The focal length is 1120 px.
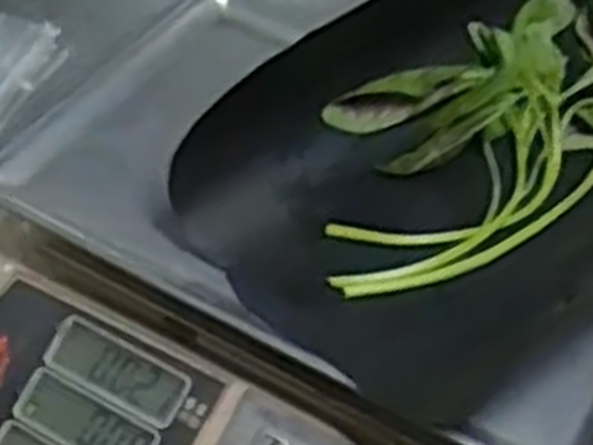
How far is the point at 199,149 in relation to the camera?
55.1cm

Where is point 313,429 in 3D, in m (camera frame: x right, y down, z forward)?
(0.008, 0.097, 0.524)

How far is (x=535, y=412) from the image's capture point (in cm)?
50.6

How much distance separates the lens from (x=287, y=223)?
573mm

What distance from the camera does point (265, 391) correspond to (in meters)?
0.534

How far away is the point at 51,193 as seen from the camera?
574mm

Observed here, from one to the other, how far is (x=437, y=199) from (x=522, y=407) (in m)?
0.133

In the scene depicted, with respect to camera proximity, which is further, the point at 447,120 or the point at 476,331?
the point at 447,120

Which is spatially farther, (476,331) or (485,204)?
(485,204)

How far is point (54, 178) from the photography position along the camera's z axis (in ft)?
1.909

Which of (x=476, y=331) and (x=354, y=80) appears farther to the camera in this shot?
(x=354, y=80)

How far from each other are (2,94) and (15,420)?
313 millimetres

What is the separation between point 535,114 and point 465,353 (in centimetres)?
17.9

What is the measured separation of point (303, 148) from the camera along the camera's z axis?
1.972ft

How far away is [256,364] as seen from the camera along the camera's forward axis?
533 mm

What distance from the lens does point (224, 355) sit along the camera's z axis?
0.540 m

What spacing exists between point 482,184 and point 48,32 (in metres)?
0.392

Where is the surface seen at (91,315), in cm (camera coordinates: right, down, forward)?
(-10.3, 4.7, 55.7)

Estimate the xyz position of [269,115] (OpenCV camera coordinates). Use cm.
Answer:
(-1.4, -5.5, 58.3)

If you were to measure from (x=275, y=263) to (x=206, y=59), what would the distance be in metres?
0.174

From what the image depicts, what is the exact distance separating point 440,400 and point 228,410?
4.08 inches
